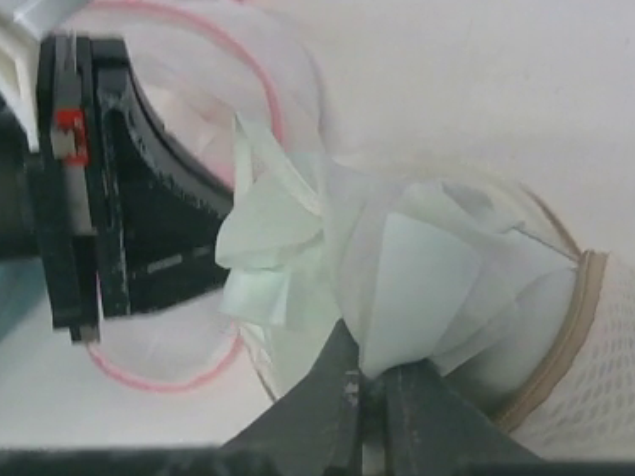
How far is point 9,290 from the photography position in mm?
536

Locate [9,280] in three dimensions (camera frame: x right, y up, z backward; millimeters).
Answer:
(-232, -33, -522)

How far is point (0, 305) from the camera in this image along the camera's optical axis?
1.756 ft

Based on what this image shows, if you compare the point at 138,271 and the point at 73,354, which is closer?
the point at 138,271

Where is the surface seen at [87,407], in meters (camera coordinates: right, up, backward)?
(-0.167, -0.124, -0.496)

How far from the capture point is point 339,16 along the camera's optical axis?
0.495m

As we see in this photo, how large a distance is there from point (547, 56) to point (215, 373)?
301 millimetres

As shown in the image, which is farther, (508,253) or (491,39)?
(491,39)

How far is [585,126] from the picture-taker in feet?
1.285

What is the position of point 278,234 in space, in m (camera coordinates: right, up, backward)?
(-0.009, 0.001, -0.161)

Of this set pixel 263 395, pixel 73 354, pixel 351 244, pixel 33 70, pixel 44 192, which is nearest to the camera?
pixel 351 244

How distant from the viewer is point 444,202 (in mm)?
149

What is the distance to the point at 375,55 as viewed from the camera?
47.2 cm

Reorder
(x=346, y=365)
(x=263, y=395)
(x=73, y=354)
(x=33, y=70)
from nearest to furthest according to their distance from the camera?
(x=346, y=365)
(x=33, y=70)
(x=263, y=395)
(x=73, y=354)

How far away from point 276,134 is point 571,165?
0.179m

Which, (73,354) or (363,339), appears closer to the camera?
(363,339)

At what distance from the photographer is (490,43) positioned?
43.5 centimetres

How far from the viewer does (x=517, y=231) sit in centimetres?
15.2

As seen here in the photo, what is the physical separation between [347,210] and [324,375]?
0.048m

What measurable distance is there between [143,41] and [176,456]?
449 millimetres

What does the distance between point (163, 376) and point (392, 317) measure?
1.204ft

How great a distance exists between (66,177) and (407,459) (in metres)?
0.181

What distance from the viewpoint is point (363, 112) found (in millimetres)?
463
